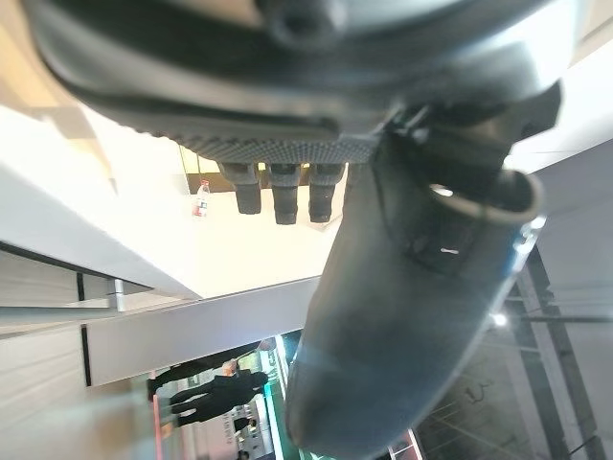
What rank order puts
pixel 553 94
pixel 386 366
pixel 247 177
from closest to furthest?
1. pixel 553 94
2. pixel 386 366
3. pixel 247 177

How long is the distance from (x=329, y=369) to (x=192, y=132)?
71 millimetres

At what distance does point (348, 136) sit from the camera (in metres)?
0.062

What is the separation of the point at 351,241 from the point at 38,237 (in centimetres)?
13.7

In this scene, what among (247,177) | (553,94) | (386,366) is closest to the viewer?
(553,94)

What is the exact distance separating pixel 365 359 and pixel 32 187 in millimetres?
113

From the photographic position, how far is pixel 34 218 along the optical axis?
0.355 ft

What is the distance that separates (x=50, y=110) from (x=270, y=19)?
11.1 centimetres

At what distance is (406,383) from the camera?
0.080 meters

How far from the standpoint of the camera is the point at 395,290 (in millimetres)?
69

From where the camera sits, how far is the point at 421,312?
70 millimetres

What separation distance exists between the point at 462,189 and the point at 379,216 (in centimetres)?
1.8

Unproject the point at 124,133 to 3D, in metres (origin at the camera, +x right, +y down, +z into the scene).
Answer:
(-0.124, -0.069, 0.187)

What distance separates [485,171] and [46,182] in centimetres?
13.0

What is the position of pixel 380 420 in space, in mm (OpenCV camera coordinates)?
(19, 53, 88)

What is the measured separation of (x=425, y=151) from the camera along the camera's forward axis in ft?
0.199

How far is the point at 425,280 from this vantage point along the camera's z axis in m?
0.066

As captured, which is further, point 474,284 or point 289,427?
point 289,427

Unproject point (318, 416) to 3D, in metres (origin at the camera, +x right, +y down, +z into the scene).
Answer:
(0.000, 0.056, 0.094)

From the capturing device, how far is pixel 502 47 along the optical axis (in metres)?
0.046

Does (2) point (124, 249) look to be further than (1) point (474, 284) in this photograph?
Yes

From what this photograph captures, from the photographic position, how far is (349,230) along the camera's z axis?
0.072 metres

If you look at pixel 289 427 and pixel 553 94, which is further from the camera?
pixel 289 427
